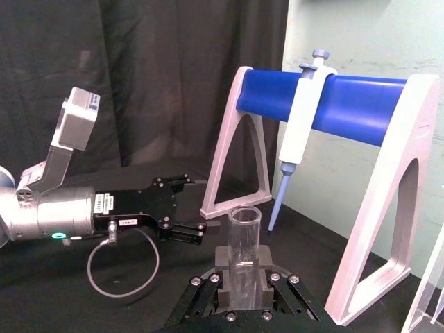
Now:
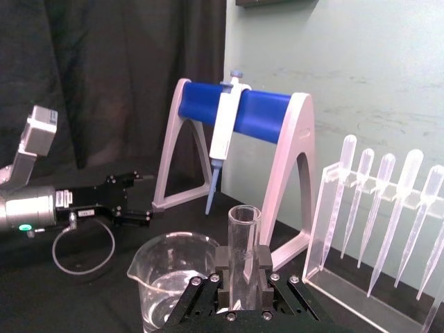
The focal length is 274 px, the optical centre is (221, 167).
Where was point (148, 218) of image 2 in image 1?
[200, 234]
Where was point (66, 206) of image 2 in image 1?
[106, 213]
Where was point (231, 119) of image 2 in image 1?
[311, 112]
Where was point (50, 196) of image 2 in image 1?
[88, 200]
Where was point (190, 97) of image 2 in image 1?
[252, 87]
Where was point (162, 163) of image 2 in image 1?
[214, 164]
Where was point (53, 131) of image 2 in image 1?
[92, 119]
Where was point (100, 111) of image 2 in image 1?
[147, 106]
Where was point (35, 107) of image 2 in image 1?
[74, 88]
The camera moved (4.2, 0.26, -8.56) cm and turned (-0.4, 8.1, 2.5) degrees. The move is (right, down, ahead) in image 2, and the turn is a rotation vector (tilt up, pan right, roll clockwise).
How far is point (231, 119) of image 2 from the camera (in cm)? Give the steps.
In image 1: (311, 112)
Lens distortion: small
With the camera's turn undone = (311, 112) rotated by (0.4, -8.1, -2.5) degrees = (267, 109)
Parallax in x = 267 - 231 = 36 px
Pixels from centre = 267 - 221 = 46 px
Depth = (focal length * move right - pixels from centre * move ahead) / parallax = (274 * 4.2 - 46 * (-8.56)) / 36 = (1150.8 - (-393.76)) / 36 = 1544.56 / 36 = 42.9 cm
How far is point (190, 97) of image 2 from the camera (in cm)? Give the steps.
In image 1: (252, 87)
Lens distortion: small
With the camera's turn undone = (252, 87) rotated by (0.4, -8.1, -2.5) degrees = (210, 85)
Parallax in x = 210 - 190 = 20 px
Pixels from centre = 210 - 221 = -11 px
Depth = (focal length * move right - pixels from centre * move ahead) / parallax = (274 * 4.2 - (-11) * (-8.56)) / 20 = (1150.8 - 94.16) / 20 = 1056.64 / 20 = 52.8 cm
